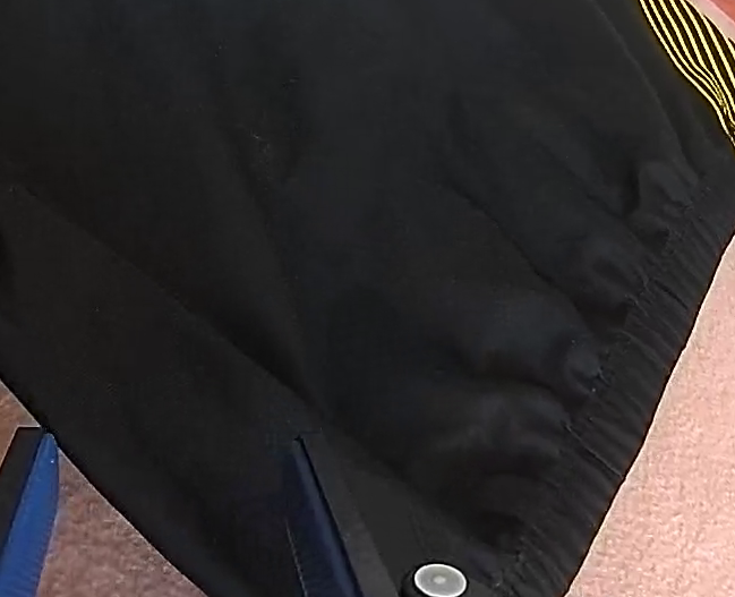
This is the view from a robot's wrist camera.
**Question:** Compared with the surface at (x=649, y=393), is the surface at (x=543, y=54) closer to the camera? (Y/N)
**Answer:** N

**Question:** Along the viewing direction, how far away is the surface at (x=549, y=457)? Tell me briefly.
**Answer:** 0.180 metres from the camera.

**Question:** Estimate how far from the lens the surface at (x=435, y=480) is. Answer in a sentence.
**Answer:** Its depth is about 0.166 metres.

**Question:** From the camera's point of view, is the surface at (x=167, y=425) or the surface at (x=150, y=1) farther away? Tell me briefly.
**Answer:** Probably the surface at (x=150, y=1).

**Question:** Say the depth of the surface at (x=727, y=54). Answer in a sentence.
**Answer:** The depth is 0.327 metres.

